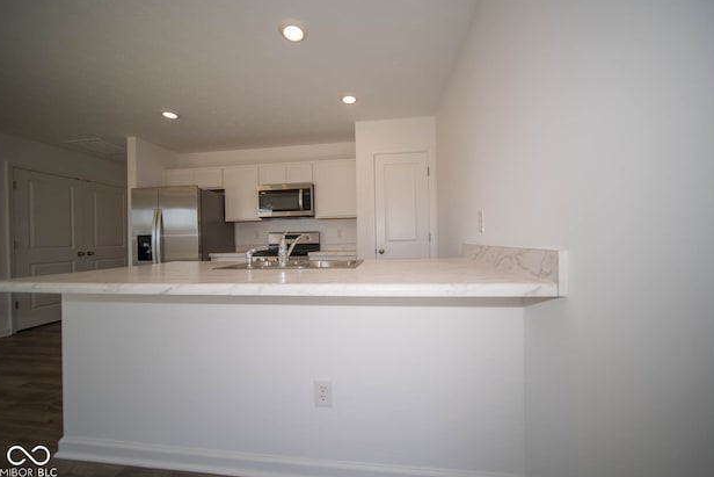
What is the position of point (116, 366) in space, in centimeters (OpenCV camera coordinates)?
(-120, 64, 135)

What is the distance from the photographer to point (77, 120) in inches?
113

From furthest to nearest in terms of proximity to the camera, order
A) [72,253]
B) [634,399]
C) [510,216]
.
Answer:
[72,253], [510,216], [634,399]

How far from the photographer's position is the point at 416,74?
2.17m

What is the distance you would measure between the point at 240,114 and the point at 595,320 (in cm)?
311

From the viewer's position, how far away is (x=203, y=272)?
1267 mm

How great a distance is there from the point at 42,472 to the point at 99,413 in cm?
32

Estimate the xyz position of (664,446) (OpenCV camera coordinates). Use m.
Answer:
(0.66, 0.44, 0.58)

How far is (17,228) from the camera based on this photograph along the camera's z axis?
10.7ft

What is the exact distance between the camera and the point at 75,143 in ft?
11.5

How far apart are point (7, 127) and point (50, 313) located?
2.32m

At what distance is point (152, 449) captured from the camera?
4.33 ft

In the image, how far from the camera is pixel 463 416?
1.14m

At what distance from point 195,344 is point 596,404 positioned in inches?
59.8

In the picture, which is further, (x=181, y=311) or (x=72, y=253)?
(x=72, y=253)

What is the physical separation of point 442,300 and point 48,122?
4.31m

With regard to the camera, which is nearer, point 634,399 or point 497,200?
point 634,399

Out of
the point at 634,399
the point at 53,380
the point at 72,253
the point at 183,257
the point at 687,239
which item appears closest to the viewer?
the point at 687,239

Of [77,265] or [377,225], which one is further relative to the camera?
[77,265]

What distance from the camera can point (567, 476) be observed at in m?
0.84

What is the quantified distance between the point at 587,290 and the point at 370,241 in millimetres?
2387

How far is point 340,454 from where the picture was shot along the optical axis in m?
1.21

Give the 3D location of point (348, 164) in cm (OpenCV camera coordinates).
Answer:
(-11, -92, 343)
